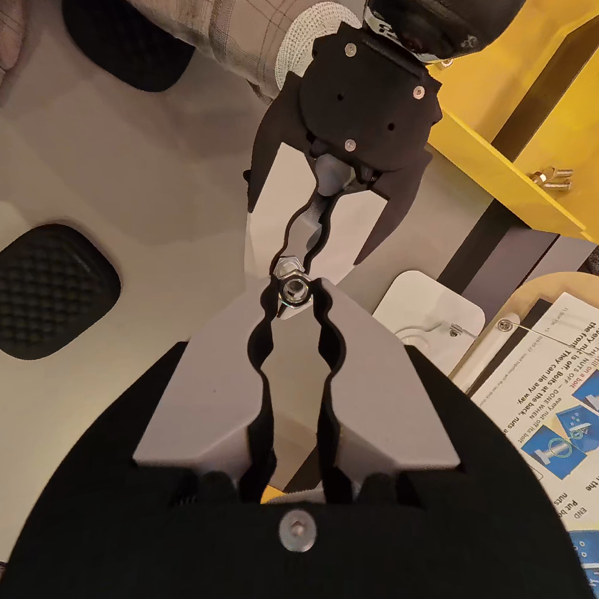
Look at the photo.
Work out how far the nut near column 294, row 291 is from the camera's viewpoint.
Looks like 151 mm.
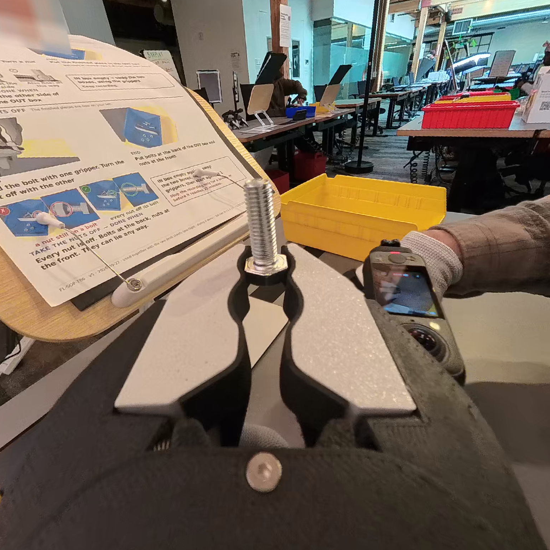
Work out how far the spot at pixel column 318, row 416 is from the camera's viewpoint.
Looks like 69 mm.
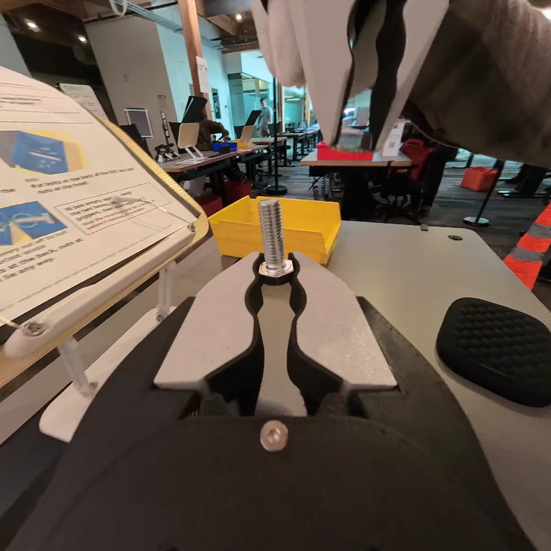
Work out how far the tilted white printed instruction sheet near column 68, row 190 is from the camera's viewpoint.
Looks like 247 mm.
